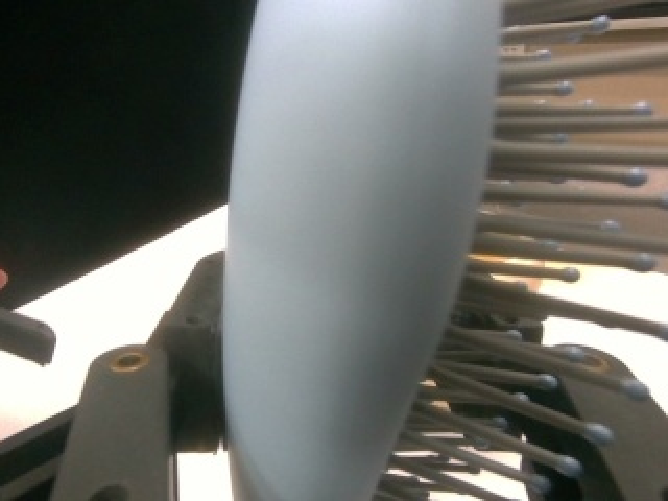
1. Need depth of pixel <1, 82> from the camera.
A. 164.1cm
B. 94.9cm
B
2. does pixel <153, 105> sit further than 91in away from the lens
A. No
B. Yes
A
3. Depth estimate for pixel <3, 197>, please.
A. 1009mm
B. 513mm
A
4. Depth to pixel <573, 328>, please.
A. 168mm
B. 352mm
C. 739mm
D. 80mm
B
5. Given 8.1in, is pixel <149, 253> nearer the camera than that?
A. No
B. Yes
A
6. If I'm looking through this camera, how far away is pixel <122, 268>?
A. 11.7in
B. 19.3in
B
